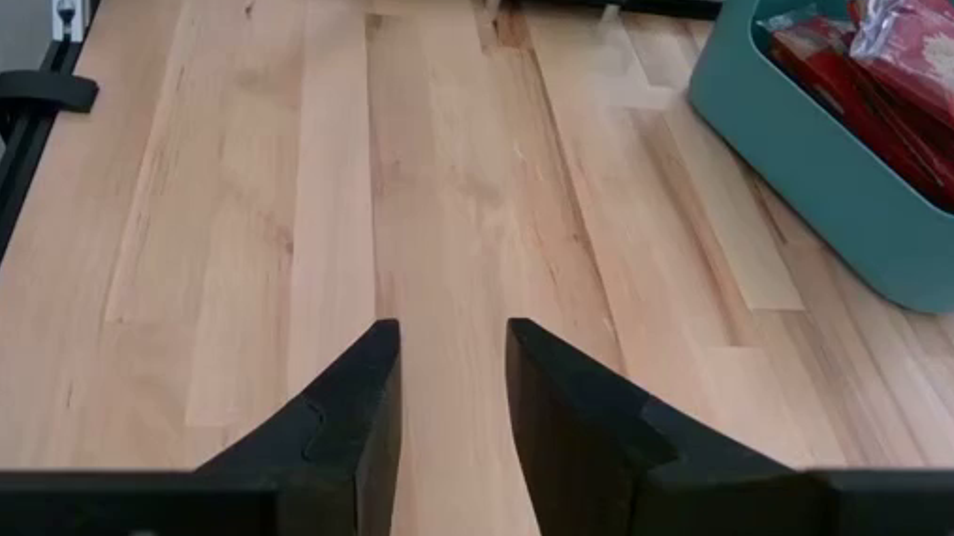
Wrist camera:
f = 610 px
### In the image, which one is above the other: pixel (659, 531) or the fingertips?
the fingertips

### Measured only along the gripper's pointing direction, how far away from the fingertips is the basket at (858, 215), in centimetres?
~26.5 centimetres

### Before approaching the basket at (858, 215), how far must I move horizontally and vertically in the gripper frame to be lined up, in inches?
10.9 inches to the right, 2.5 inches down

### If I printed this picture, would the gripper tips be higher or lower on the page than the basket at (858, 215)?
lower

